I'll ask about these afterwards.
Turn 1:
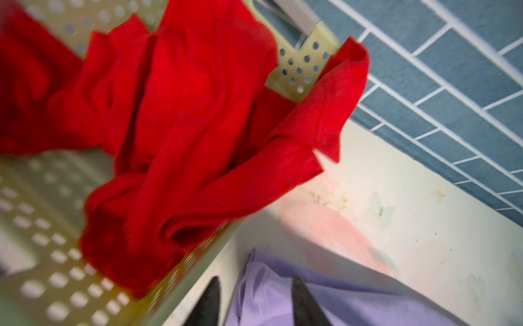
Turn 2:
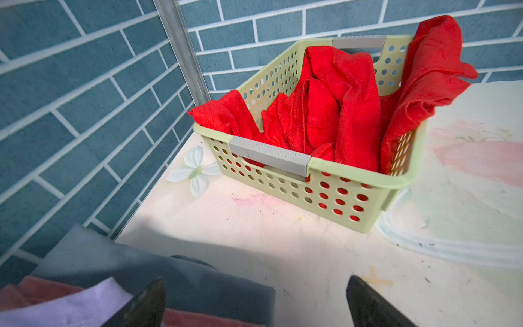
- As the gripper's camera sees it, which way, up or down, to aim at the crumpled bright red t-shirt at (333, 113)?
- up
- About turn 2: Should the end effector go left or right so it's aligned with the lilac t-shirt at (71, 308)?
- left
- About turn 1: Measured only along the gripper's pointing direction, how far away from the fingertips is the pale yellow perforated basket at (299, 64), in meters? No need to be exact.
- 0.19m
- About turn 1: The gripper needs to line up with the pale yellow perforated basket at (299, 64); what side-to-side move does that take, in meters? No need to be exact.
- right by 0.06m
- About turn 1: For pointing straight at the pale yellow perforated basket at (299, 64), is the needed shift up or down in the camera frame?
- up
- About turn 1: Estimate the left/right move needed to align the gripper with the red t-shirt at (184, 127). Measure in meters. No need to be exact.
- left by 0.05m
